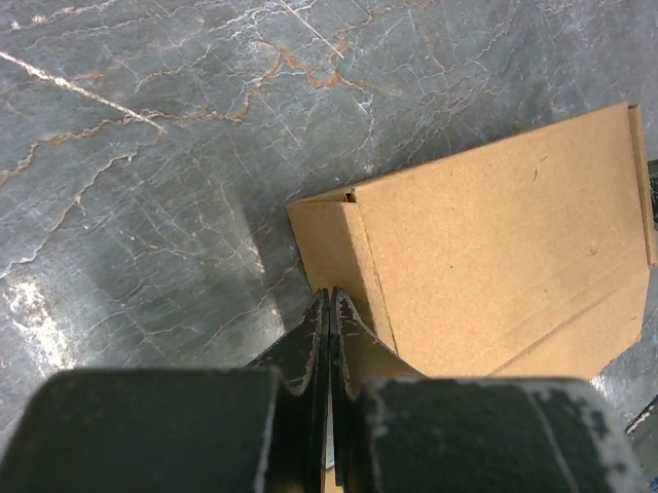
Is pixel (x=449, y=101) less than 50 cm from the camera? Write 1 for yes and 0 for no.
1
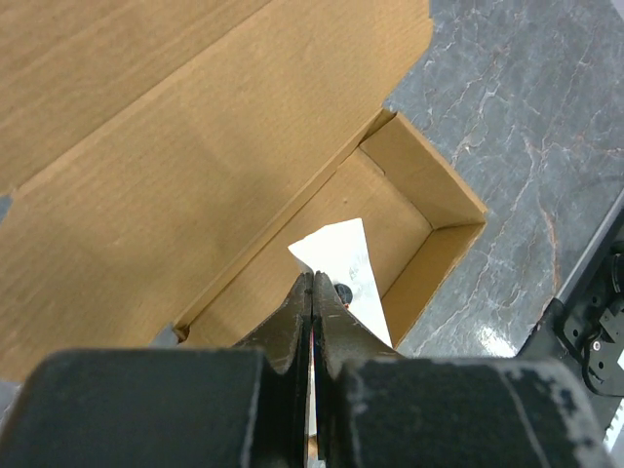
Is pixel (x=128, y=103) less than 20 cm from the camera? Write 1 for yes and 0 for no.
1
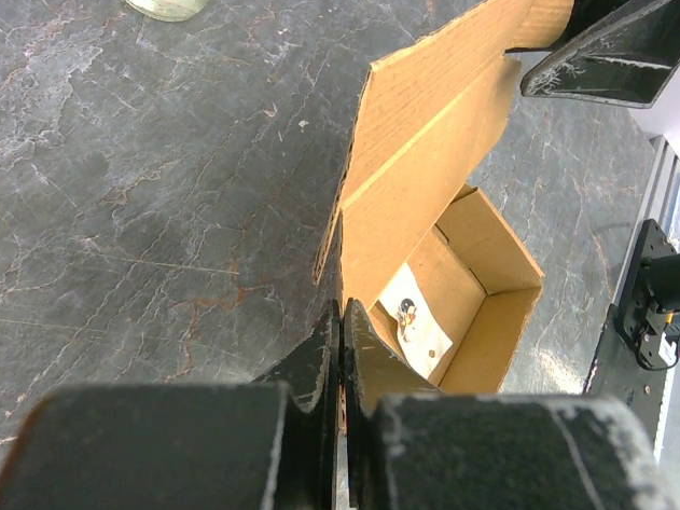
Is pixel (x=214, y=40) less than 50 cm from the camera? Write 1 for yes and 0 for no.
1
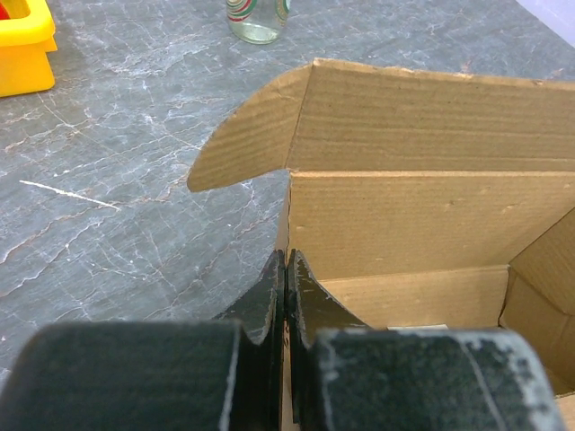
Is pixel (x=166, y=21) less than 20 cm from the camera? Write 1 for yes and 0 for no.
0
